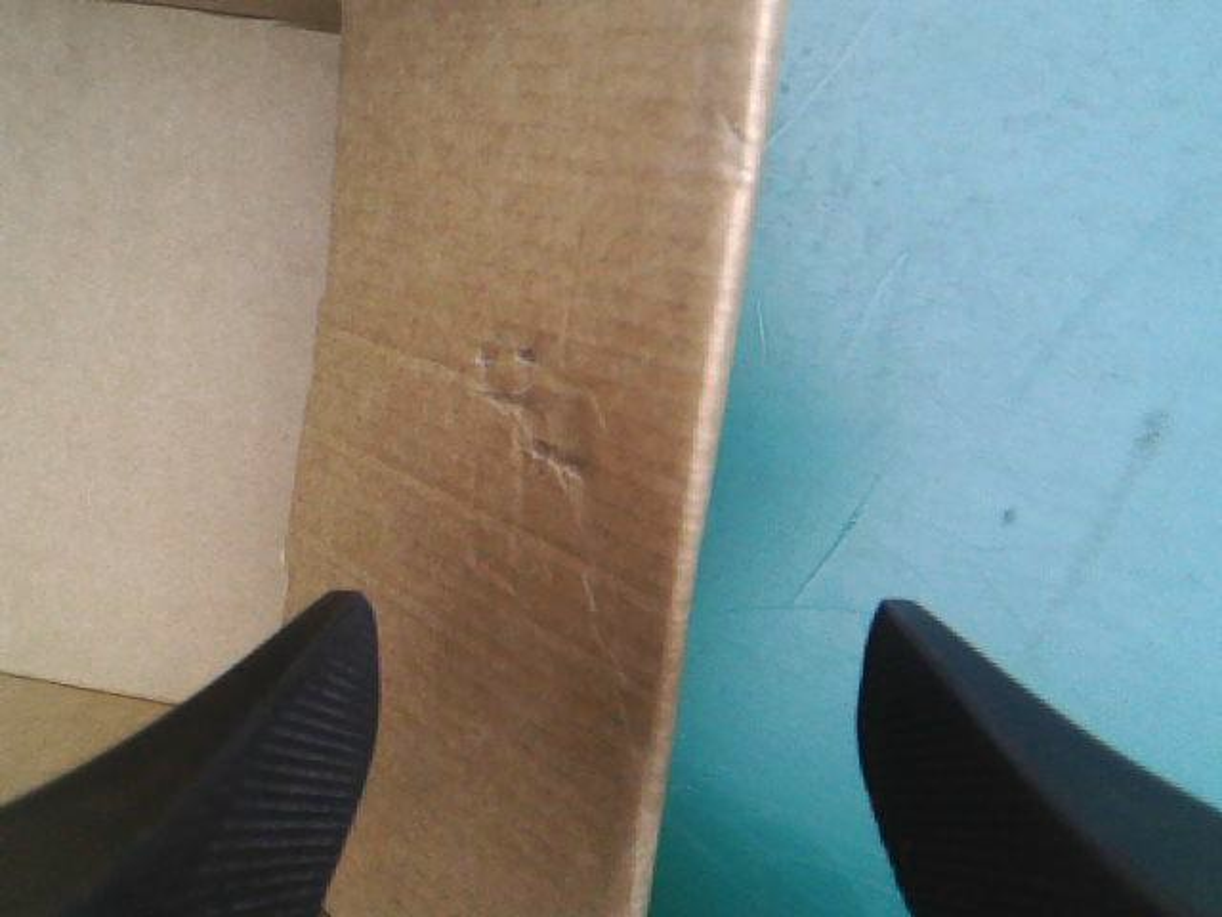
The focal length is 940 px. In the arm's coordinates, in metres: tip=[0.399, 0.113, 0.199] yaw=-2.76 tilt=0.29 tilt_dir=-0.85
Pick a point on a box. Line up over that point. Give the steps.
Box: pixel (277, 488)
Where the gripper would land: (658, 503)
Offset right in the image ~ -0.098 m
Offset up in the image ~ 0.000 m
Image right, in the arm's axes = (cos(yaw), sin(yaw)) = (cos(-2.76), sin(-2.76)) = (-0.928, -0.372)
Image up, in the arm's axes = (-sin(yaw), cos(yaw)) = (0.372, -0.928)
Move = offset right * image right + offset up * image up = -0.098 * (-0.928, -0.372) + 0.000 * (0.372, -0.928) = (0.091, 0.036) m
New position = tip + move = (0.399, 0.113) + (0.091, 0.036) = (0.490, 0.149) m
Length of the move = sqrt(0.091**2 + 0.036**2) = 0.098 m
Lined up to begin with (within 0.02 m)? 0.098 >= 0.02, so no
